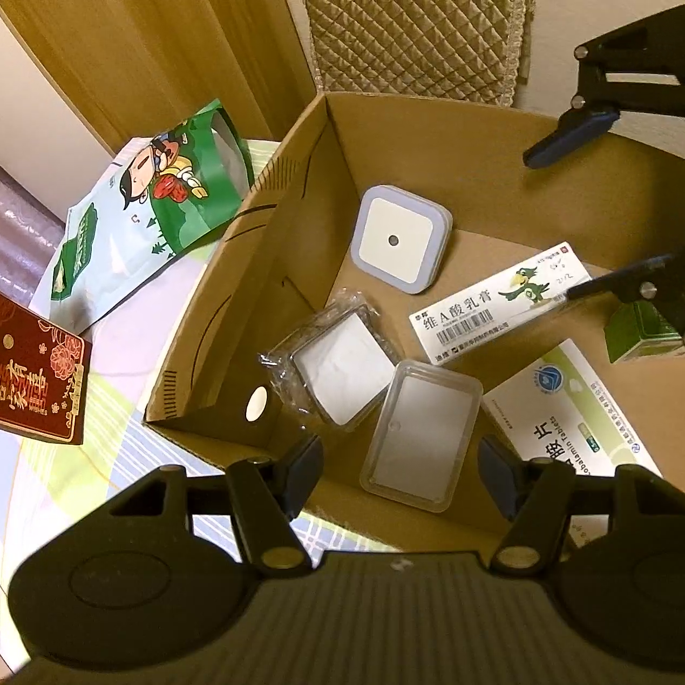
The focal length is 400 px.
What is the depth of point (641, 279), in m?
0.149
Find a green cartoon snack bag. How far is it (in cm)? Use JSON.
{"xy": [175, 186], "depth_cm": 28.8}
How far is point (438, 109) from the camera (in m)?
0.197
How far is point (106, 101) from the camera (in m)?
0.372
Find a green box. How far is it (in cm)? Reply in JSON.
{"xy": [637, 332], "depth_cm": 21.1}
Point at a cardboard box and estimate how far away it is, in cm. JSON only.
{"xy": [625, 201], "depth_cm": 20.9}
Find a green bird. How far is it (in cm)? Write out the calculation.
Pixel: (532, 291)
Endpoints: (513, 277), (541, 301)
Span in the image = sqrt((541 - 513)^2 + (301 - 277)^2) = 37 px
True span ≈ 2.4 cm
Depth = focal length * true span / span in the image = 400 * 2.4 / 37 = 25.9 cm
